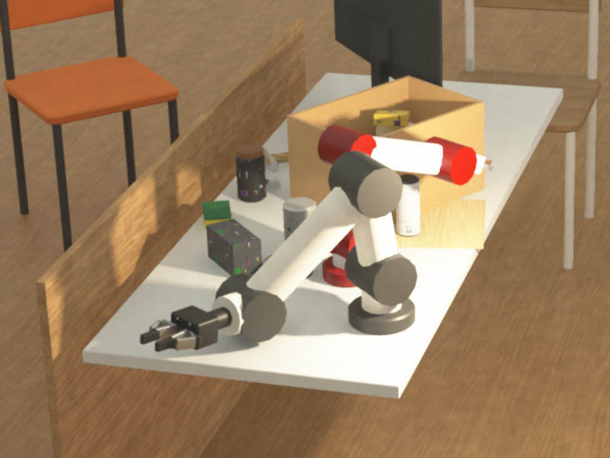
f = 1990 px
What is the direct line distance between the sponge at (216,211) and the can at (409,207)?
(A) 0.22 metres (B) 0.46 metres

(B) 0.46 metres

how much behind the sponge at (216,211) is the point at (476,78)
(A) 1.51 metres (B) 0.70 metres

(A) 1.51 metres

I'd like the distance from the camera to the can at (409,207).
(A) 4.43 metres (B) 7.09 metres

(A) 4.43 metres

